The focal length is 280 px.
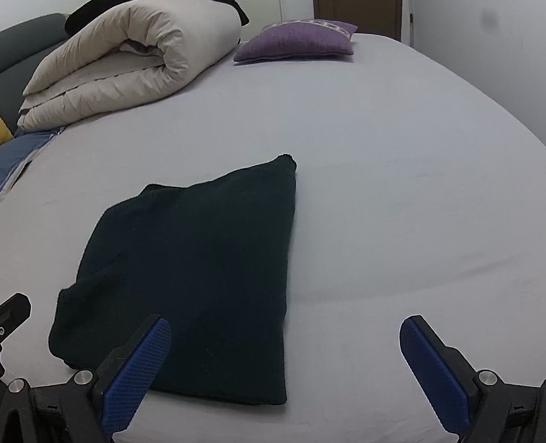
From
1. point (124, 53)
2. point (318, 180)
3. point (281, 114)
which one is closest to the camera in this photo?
point (318, 180)

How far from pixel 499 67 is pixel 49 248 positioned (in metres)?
2.140

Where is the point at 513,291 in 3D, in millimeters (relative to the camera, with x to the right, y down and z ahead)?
(237, 63, 199)

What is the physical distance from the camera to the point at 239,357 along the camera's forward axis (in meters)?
0.200

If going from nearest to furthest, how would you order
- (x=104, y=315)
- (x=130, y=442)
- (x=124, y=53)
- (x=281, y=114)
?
(x=130, y=442) < (x=104, y=315) < (x=281, y=114) < (x=124, y=53)

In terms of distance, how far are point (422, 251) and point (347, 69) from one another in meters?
0.640

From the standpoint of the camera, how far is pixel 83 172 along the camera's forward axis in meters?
0.509

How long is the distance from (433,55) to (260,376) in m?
2.768

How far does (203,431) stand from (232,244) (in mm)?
179

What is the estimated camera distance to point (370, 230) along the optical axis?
0.921ft

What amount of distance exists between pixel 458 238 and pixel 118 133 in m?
0.724

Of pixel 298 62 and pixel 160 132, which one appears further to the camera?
pixel 298 62

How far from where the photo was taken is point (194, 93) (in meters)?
0.709

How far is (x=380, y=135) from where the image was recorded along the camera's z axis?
0.420m

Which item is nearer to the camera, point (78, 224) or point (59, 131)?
point (78, 224)

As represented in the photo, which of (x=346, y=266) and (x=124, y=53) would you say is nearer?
(x=346, y=266)

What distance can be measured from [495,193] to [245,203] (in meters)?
0.323

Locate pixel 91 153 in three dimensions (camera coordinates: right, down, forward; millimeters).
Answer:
(-432, -172, 568)

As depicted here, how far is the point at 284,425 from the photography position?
16.2cm

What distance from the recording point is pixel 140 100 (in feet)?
2.365

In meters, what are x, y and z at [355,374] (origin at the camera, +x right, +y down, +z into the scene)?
(0.061, 0.112, 0.182)

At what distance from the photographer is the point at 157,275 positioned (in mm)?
272

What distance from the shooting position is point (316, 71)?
70.4cm
